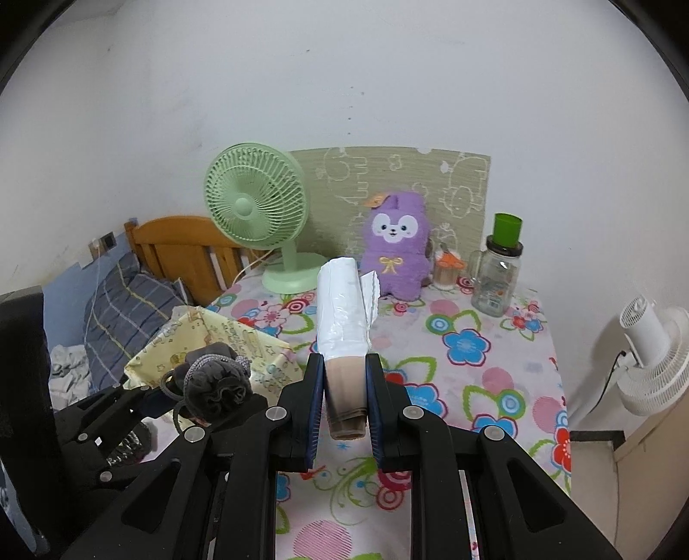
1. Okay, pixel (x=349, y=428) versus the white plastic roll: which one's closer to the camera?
pixel (x=349, y=428)
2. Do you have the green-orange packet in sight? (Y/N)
N
